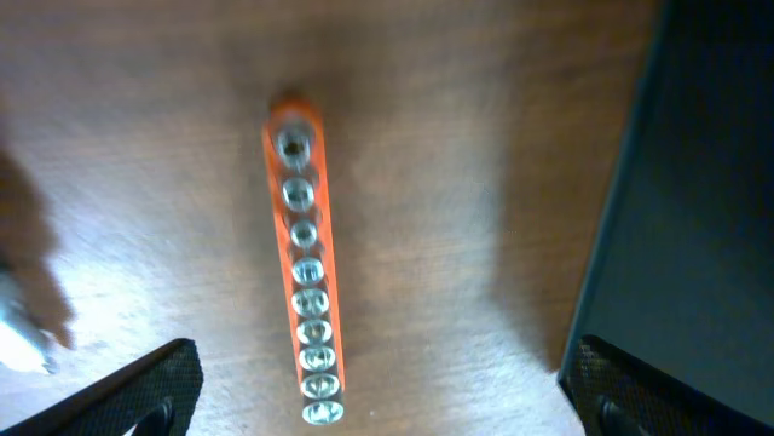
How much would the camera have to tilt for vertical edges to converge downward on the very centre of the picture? ~32°.
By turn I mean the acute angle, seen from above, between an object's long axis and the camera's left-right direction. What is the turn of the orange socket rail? ~90°.
